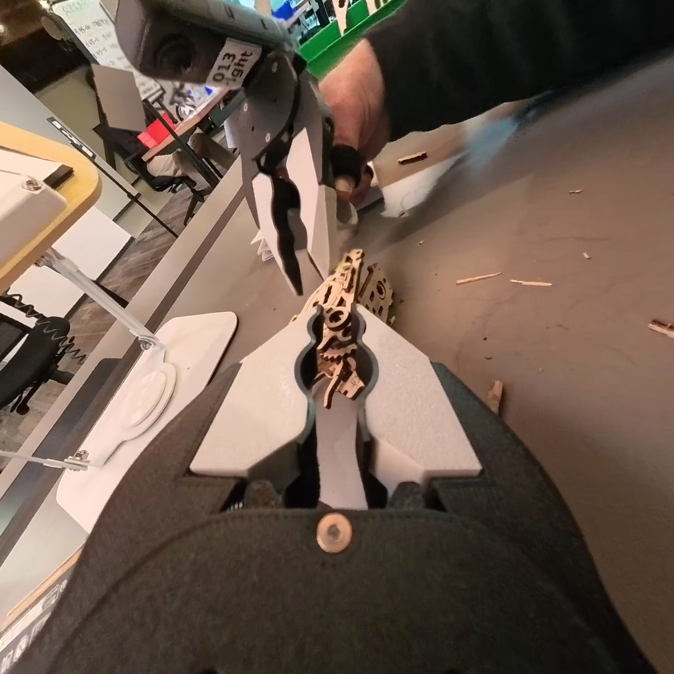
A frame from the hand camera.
**Question:** How far is the spot at pixel (503, 312) from where the picture was taken?
1) 3 in
2) 2 in
3) 13 in
4) 7 in
**Answer:** 4) 7 in

**Question:** Report the depth value at the spot at pixel (1, 309).
1) 106 in
2) 203 in
**Answer:** 1) 106 in

**Question:** Estimate depth: the spot at pixel (658, 533).
1) 7 in
2) 4 in
**Answer:** 2) 4 in

**Question:** Compare the spot at pixel (191, 460) with the spot at pixel (217, 309): which one is closer to the camera?
1) the spot at pixel (191, 460)
2) the spot at pixel (217, 309)
**Answer:** 1) the spot at pixel (191, 460)

**Question:** Estimate the distance from the camera to the spot at pixel (178, 371).
1) 12 in
2) 19 in
3) 8 in
**Answer:** 1) 12 in

